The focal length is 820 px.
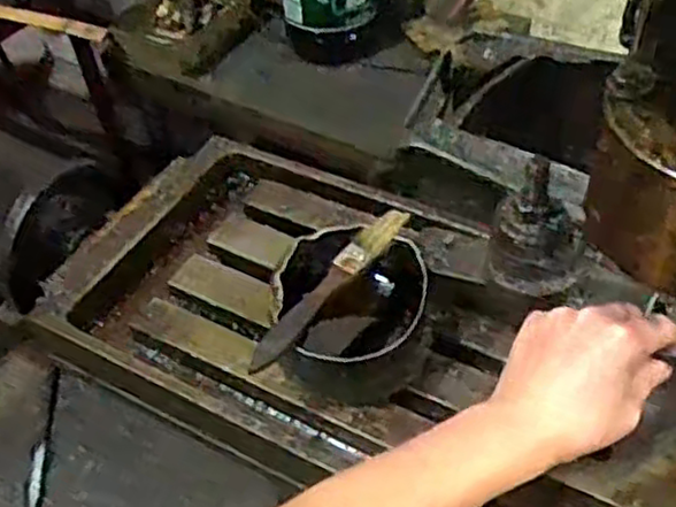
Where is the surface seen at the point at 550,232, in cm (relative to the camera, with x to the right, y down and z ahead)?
(12.9, -1.2, 49.9)

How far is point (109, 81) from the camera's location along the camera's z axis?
177.8cm

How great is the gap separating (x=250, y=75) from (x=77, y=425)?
75.0 centimetres

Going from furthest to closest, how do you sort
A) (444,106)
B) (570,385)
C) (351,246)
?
(444,106) > (351,246) > (570,385)

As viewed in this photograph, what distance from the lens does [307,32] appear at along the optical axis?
1.536 meters

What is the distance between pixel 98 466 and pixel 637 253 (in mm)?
1325

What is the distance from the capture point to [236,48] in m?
1.644

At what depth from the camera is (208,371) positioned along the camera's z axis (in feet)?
1.888

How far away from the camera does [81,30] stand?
1314 mm

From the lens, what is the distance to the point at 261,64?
5.263ft

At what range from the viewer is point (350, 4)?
5.033 ft

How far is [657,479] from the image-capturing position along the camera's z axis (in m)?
0.459

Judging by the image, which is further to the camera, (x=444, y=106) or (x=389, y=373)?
(x=444, y=106)

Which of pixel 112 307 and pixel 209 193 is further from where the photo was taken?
pixel 209 193

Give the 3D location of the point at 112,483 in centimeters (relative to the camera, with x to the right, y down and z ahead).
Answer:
(-42.7, 43.5, 152.2)

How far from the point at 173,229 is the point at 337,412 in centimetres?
25.1

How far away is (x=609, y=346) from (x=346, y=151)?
123.0cm

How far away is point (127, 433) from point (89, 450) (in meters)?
0.077

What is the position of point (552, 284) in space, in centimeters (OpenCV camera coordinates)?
(13.4, 2.0, 51.2)

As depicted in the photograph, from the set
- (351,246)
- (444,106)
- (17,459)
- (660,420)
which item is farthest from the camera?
(17,459)

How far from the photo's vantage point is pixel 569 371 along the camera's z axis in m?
0.422

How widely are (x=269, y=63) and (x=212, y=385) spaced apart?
3.704ft

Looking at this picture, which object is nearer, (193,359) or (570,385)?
(570,385)
